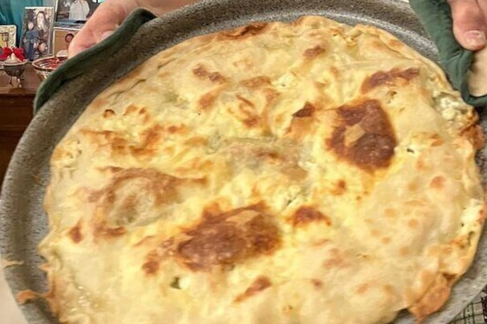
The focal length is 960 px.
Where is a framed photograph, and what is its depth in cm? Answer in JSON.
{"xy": [37, 32], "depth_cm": 261.4}
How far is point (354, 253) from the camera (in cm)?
98.9
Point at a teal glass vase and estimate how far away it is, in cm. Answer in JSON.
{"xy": [14, 0], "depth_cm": 262.4}
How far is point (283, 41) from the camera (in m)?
1.223
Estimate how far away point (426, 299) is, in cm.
94.8
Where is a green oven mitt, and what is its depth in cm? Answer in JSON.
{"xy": [447, 43], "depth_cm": 108.3}
